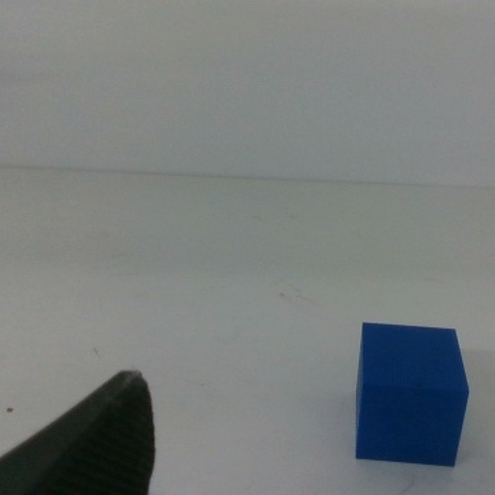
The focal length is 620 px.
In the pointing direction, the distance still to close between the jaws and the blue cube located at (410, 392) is 0.146m.
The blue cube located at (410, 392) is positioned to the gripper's right.
